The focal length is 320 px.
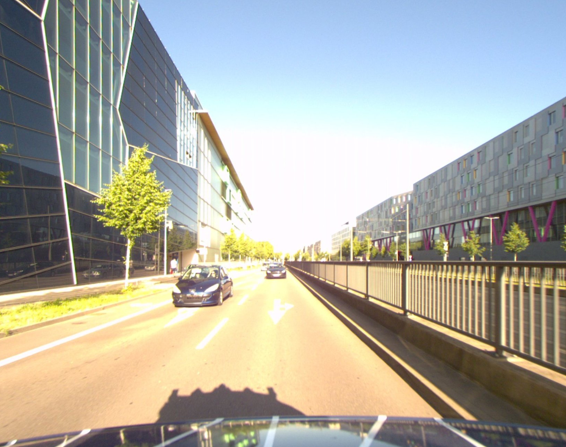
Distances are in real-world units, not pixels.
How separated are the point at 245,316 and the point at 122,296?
26.3ft

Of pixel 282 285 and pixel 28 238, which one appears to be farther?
pixel 282 285

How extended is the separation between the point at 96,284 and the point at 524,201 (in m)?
70.9

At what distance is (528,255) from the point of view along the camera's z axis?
194 feet

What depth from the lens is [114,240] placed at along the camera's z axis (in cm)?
2204

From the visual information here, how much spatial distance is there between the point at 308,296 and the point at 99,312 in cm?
849

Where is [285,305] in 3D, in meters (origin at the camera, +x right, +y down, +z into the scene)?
(0.07, 3.12, 11.65)

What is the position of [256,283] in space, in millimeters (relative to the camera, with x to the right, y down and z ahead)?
(-1913, 4366, 22079)

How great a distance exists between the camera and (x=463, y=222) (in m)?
80.9

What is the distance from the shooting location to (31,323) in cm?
834

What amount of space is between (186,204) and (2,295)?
27.6 meters

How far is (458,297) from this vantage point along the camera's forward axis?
400 centimetres

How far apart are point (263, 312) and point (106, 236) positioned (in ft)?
52.1

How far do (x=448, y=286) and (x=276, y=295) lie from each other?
11490 millimetres

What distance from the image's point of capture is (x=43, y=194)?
15.7 metres

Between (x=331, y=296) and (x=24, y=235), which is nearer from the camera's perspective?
(x=331, y=296)

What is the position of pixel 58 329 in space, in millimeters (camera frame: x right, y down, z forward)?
(-6252, 2935, 8332)

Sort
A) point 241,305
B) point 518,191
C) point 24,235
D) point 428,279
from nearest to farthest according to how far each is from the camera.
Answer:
1. point 428,279
2. point 241,305
3. point 24,235
4. point 518,191

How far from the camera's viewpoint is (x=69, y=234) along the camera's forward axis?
17322 mm

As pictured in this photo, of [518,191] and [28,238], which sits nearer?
[28,238]

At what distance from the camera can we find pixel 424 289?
4.95m

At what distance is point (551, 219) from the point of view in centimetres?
5518

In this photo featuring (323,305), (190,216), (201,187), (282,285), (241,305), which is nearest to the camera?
(323,305)
